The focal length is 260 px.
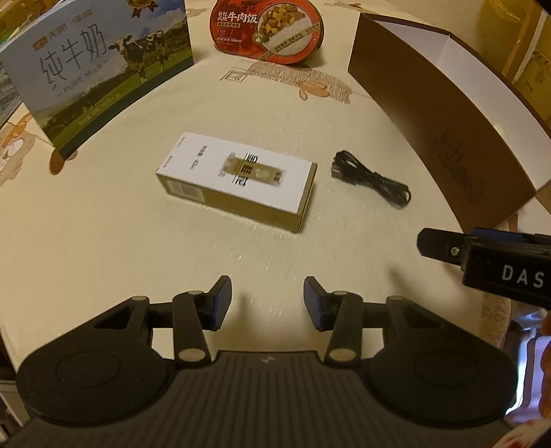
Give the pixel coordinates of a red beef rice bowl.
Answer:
(269, 31)

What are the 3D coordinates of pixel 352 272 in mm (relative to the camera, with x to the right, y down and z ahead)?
(79, 49, 227)

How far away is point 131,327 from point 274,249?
174 mm

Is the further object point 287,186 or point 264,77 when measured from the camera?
point 264,77

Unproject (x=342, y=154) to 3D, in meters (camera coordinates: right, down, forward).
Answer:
(0.079, -0.068, 0.258)

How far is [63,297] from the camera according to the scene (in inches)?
7.93

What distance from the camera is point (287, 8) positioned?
0.309 metres

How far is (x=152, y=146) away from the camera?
11.50 inches

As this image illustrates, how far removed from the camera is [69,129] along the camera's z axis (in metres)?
0.264

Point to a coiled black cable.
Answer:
(373, 179)

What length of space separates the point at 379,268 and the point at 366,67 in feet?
1.002

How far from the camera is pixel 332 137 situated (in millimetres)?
303

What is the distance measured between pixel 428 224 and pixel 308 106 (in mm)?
221

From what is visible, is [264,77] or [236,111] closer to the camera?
[236,111]

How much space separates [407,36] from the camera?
324 mm

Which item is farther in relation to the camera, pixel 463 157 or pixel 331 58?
pixel 331 58

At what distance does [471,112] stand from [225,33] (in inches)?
16.27

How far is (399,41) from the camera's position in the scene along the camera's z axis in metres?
0.239

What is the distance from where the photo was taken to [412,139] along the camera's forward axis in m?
0.299
